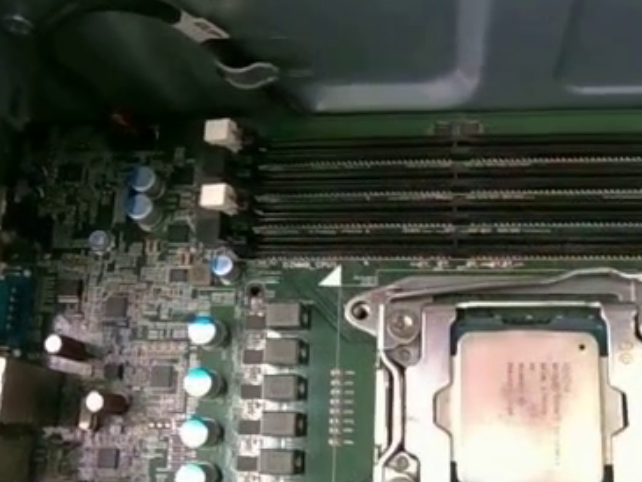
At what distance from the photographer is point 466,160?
0.685 feet

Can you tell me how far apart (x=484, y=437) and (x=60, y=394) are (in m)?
0.12

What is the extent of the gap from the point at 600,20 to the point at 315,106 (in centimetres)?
8.9

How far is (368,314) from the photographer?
20.1 centimetres

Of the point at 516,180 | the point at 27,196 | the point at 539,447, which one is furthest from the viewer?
the point at 27,196

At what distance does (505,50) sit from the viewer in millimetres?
187

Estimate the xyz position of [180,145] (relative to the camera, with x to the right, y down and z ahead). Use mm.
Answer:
(-44, -30, 229)

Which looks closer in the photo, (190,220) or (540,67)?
(540,67)

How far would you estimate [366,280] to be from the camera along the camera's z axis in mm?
205

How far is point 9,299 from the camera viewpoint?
216 millimetres

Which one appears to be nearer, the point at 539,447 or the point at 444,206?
the point at 539,447

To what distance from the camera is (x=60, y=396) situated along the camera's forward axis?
211 mm

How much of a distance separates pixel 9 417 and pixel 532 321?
14.4 centimetres

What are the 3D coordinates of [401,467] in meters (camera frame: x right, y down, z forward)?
(0.022, 0.061, 0.183)

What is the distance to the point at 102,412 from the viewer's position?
199 millimetres

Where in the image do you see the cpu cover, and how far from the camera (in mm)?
[407,405], 186 mm

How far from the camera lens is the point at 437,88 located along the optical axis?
21.4 centimetres

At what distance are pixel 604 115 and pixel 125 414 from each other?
168 millimetres
